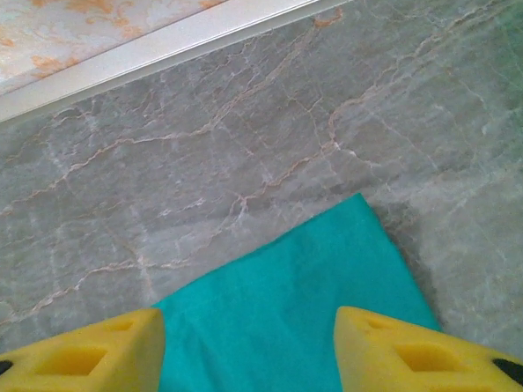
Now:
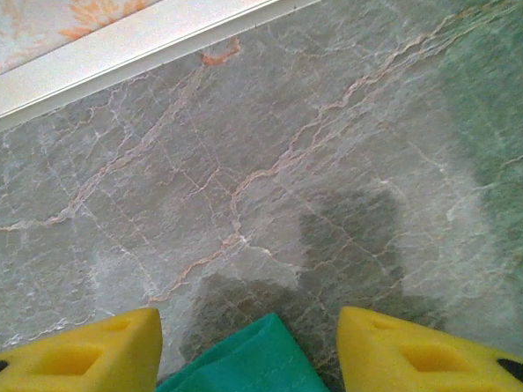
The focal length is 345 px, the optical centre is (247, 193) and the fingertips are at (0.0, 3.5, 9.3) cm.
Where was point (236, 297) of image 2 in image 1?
[328, 183]
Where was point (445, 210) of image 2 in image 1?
[480, 126]
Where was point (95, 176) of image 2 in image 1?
[230, 102]
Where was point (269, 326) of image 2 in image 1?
[353, 199]
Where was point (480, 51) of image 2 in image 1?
[518, 19]
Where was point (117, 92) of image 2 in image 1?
[249, 45]
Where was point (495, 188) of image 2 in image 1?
[518, 111]
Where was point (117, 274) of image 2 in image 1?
[243, 168]
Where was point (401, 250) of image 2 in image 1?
[447, 152]
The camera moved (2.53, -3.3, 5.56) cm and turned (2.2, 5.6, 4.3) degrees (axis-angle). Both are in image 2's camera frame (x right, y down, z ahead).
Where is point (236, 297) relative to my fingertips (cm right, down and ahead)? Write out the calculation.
Same point in image 1: (328, 183)
Lens distortion: small
Without the rotation = (328, 183) rotated by (-2.2, -5.6, -4.3) degrees = (293, 192)
Disparity in y = 192 − 297 = -105 px
Pixels from centre = 192 − 193 = -1 px
Depth = (focal length × move down − pixels from centre × move ahead) ÷ disparity = (345 × (-3.3) − (-1) × 5.56) ÷ (-105) = (-1138.5 − (-5.56)) ÷ (-105) = -1132.94 ÷ (-105) = 10.8 cm
Right of the camera = (x − centre x) × depth ÷ focal length = (236 − 247) × 10.8 ÷ 345 = -0.3 cm
Down from the camera = (y − centre y) × depth ÷ focal length = (297 − 193) × 10.8 ÷ 345 = 3.3 cm
From the fingertips = (right, down, depth) − fingertips = (-0.3, 3.3, 10.8) − (0.0, 3.5, 9.3) = (-0.3, -0.2, 1.5) cm
Between the fingers? maybe
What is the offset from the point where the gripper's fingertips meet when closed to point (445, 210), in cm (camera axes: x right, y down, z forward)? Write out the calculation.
Same point in image 1: (480, 126)
Lens distortion: small
Without the rotation = (480, 126) rotated by (-2.2, -5.6, -4.3) degrees = (428, 128)
Disparity in y = 128 − 210 = -82 px
Pixels from centre = 128 − 193 = -65 px
Depth = (focal length × move down − pixels from centre × move ahead) ÷ disparity = (345 × (-3.3) − (-65) × 5.56) ÷ (-82) = (-1138.5 − (-361.4)) ÷ (-82) = -777.1 ÷ (-82) = 9.5 cm
Right of the camera = (x − centre x) × depth ÷ focal length = (445 − 247) × 9.5 ÷ 345 = 5.5 cm
Down from the camera = (y − centre y) × depth ÷ focal length = (210 − 193) × 9.5 ÷ 345 = 0.5 cm
From the fingertips = (right, down, depth) − fingertips = (5.5, 0.5, 9.5) − (0.0, 3.5, 9.3) = (5.5, -3.0, 0.2) cm
Between the fingers? no
